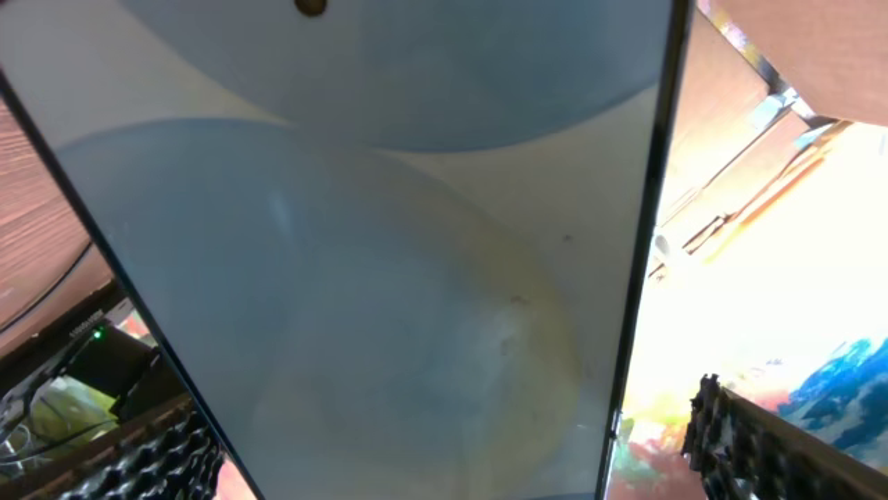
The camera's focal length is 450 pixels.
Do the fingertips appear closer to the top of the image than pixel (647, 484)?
Yes.
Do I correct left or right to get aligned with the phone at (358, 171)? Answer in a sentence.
Compared with the jaws, the phone at (358, 171) is off to the left.
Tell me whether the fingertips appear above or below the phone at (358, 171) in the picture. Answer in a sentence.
The fingertips appear below the phone at (358, 171) in the picture.
